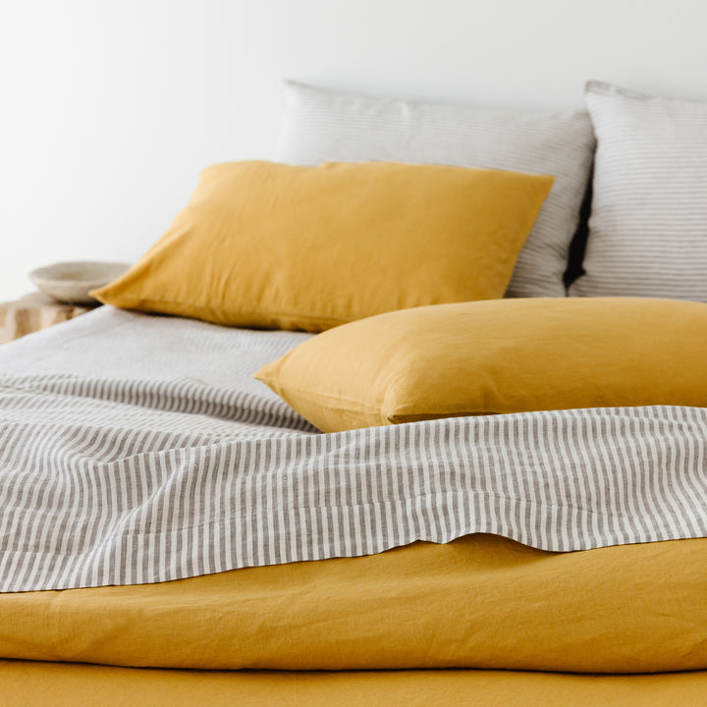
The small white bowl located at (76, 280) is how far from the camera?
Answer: 2.63 metres
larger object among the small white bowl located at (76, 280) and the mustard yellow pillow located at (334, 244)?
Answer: the mustard yellow pillow
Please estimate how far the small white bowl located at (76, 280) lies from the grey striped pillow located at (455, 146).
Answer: 0.80 metres
